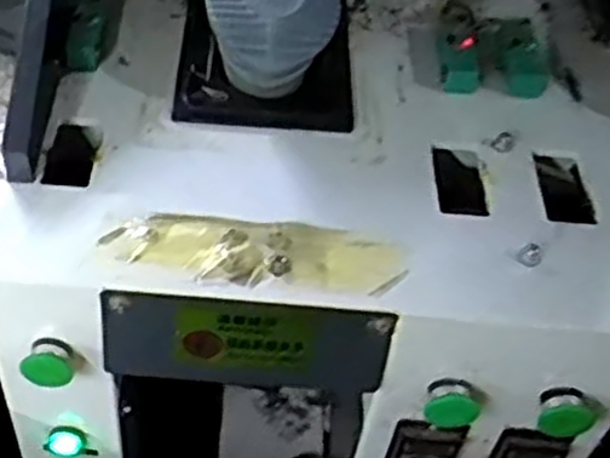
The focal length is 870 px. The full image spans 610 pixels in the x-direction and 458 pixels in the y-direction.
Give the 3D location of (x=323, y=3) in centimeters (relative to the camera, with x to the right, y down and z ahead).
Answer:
(1.3, -17.6, 69.0)

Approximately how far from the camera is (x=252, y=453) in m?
0.971

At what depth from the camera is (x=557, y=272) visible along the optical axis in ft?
2.110

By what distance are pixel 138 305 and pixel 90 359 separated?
8.0cm

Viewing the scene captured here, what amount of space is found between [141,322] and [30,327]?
3.43 inches

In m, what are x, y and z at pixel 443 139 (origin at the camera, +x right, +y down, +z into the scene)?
(0.111, -0.072, 0.731)

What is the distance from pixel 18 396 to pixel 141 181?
8.29 inches

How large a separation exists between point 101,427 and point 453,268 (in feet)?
1.080

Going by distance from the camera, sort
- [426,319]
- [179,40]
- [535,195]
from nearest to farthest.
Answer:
1. [426,319]
2. [535,195]
3. [179,40]

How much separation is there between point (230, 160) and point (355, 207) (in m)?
0.109

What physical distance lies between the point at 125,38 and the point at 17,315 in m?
0.285

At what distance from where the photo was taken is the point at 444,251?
648 millimetres

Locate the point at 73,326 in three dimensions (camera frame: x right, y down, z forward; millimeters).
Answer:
(-171, 72, 625)

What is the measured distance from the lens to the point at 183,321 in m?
0.616

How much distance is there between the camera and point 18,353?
642 millimetres

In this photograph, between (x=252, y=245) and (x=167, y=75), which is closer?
(x=252, y=245)

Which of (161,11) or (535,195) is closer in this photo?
(535,195)

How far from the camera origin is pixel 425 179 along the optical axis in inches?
27.59

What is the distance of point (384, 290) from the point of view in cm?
61.8

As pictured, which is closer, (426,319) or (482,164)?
(426,319)

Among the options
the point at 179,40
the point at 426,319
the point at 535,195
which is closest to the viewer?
the point at 426,319

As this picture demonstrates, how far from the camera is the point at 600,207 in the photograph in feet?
2.330

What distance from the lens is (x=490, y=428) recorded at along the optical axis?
2.333 feet
